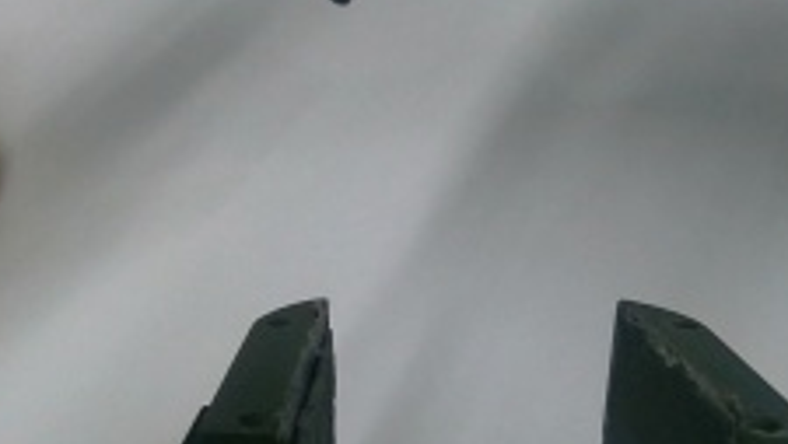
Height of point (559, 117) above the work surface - 0 cm
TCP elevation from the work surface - 8 cm
